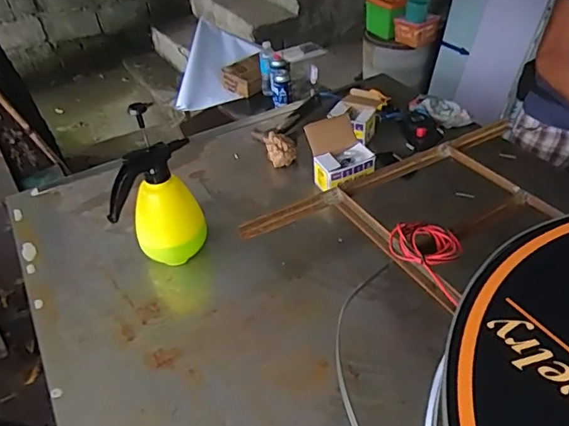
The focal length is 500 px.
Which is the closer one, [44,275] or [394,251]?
[394,251]

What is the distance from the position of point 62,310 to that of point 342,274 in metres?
0.564

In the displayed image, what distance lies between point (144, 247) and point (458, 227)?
2.123 ft

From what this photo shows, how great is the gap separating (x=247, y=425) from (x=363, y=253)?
423 mm

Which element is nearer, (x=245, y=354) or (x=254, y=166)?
(x=245, y=354)

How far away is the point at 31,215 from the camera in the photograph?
4.309 feet

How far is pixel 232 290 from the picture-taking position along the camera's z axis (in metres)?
1.023

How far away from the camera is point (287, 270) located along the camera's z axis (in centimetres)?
104.5

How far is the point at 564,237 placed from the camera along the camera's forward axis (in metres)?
0.837

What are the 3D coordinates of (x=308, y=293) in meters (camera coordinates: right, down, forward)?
(0.049, 0.158, 0.993)

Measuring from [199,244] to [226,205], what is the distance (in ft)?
0.705

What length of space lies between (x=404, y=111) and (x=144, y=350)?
0.977 meters

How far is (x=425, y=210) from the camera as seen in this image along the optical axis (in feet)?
3.965

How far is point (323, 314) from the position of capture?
0.944 meters

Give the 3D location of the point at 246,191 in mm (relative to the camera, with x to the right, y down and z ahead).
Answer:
(-99, -56, 1305)

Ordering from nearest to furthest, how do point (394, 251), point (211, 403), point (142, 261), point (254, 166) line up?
point (211, 403)
point (394, 251)
point (142, 261)
point (254, 166)

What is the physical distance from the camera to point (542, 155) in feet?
4.514

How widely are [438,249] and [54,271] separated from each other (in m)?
0.810

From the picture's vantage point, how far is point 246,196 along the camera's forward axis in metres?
1.287

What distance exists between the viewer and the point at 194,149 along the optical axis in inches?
56.37

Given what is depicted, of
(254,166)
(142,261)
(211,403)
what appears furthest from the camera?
(254,166)

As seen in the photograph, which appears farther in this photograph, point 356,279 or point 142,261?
point 142,261

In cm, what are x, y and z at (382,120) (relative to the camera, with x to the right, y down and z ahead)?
(28.8, -27.1, 144.0)
